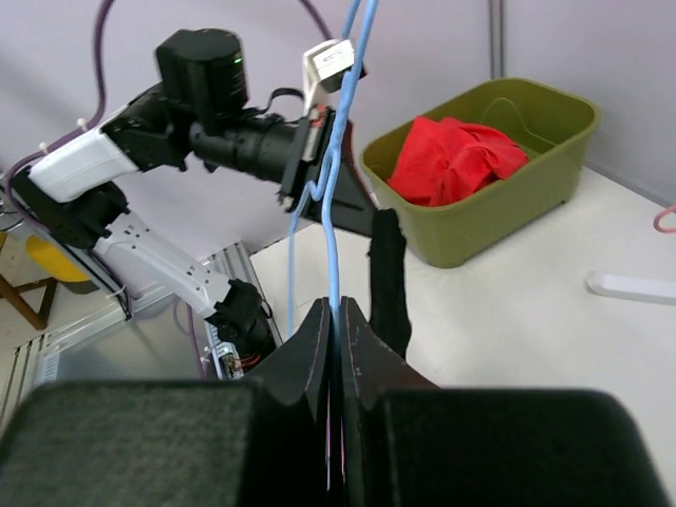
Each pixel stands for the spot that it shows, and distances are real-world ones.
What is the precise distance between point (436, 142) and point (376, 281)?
0.487 meters

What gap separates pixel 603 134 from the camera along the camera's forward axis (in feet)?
2.630

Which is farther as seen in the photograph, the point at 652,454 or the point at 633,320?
the point at 633,320

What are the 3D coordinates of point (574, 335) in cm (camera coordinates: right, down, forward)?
(35.0, 11.4, 60.9)

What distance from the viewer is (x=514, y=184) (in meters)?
0.647

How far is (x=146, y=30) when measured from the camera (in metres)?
0.665

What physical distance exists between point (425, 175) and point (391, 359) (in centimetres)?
71.1

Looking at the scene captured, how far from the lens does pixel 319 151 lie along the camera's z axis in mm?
367

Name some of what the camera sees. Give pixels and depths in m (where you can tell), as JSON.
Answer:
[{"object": "blue wire", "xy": [330, 232]}, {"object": "black strap", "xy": [387, 275], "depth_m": 0.355}]

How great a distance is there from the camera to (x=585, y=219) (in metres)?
0.748

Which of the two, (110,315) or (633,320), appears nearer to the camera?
(633,320)

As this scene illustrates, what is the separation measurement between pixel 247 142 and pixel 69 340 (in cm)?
81.9

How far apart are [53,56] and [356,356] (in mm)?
788

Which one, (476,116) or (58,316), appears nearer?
(476,116)

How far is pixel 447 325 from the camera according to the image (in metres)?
0.683

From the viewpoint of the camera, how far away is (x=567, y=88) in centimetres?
82.9

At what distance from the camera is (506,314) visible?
0.665 metres

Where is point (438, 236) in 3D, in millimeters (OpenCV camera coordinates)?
(165, -38, 683)
